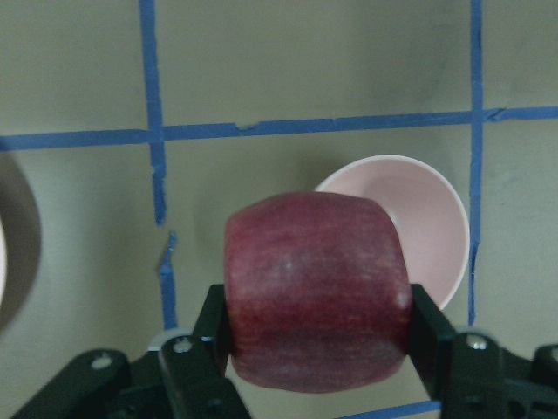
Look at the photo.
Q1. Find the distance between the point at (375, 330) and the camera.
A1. approximately 5.0 inches

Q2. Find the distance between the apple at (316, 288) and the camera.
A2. approximately 5.0 inches

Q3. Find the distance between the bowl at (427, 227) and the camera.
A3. approximately 11.8 inches

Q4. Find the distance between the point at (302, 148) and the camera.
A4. approximately 11.7 inches

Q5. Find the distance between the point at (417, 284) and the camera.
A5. approximately 5.9 inches

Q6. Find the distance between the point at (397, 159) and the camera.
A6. approximately 9.8 inches

